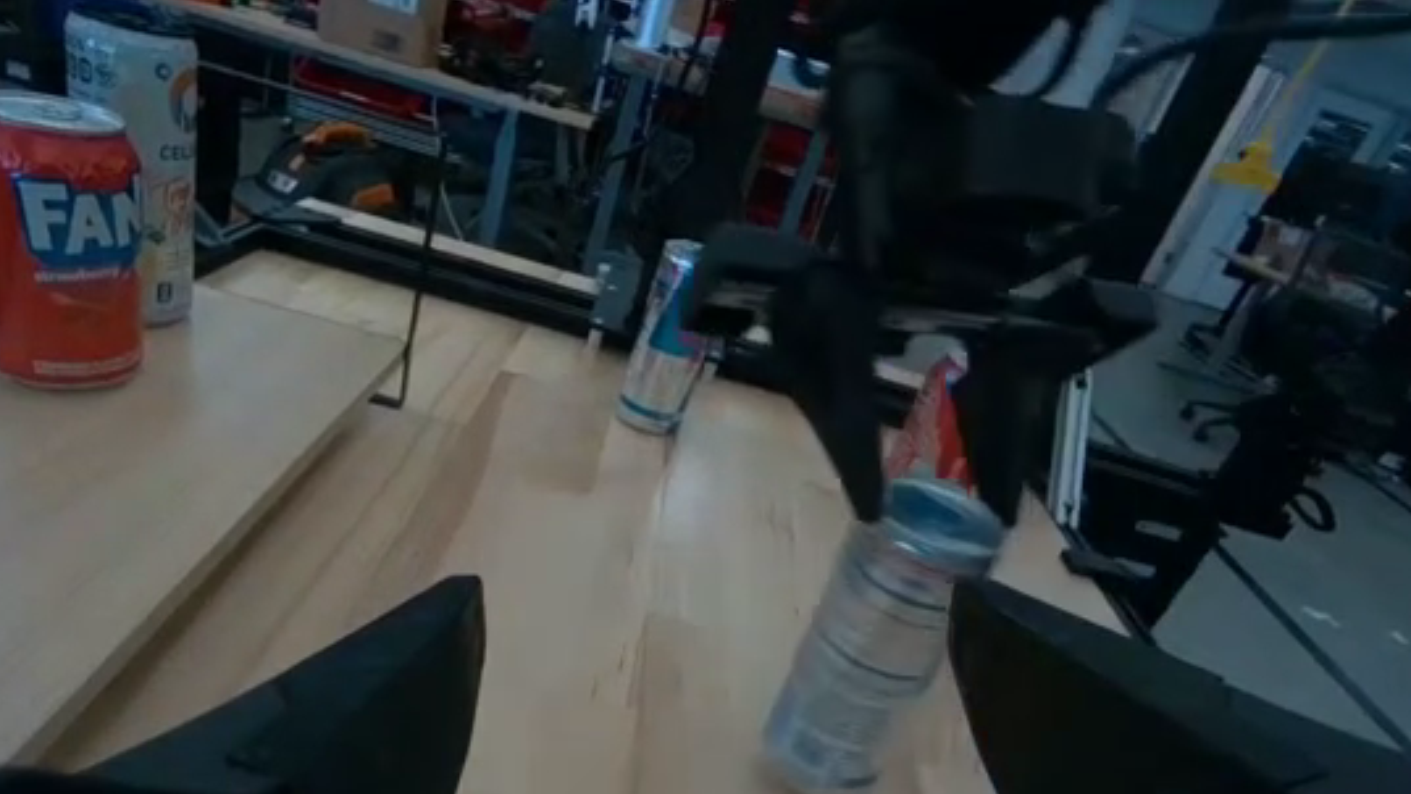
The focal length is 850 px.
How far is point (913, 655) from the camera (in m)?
0.317
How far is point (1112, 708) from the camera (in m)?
0.077
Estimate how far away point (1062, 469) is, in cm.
74.8
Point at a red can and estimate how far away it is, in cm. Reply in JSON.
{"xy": [53, 203], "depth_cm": 35.4}
